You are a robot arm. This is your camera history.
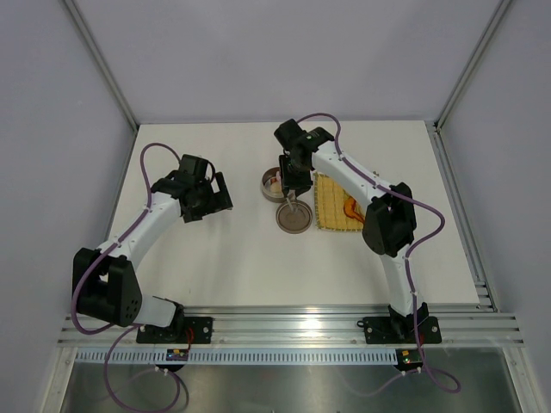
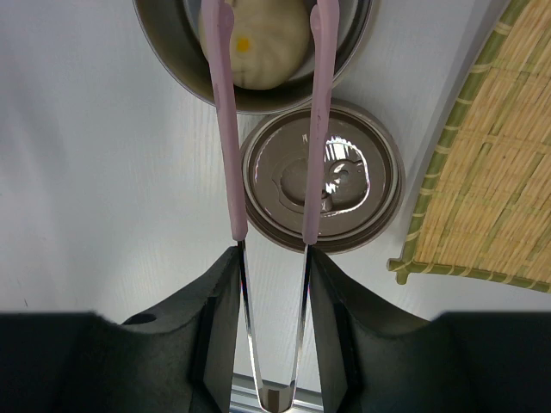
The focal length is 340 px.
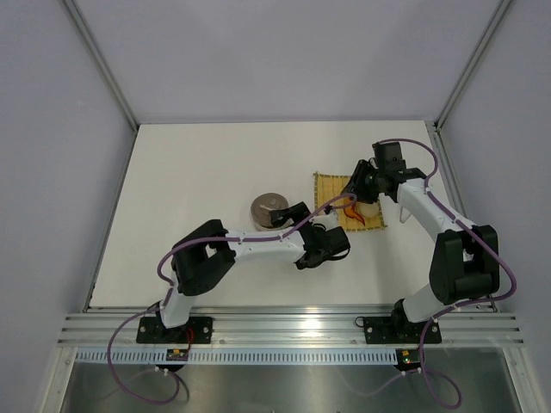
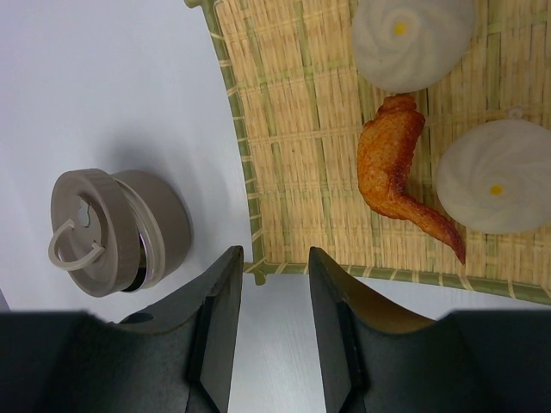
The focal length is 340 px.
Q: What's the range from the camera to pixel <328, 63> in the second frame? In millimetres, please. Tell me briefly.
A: The camera is 122 mm from pixel <328, 63> in the second frame.
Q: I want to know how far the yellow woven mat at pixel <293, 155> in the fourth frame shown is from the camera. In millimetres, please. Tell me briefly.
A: Maybe 244 mm.
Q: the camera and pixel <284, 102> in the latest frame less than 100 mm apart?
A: No.
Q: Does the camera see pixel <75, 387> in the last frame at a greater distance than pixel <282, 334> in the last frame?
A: No.
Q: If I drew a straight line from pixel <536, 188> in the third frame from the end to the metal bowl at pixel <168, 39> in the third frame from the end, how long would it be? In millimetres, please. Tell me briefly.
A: Close to 244 mm.
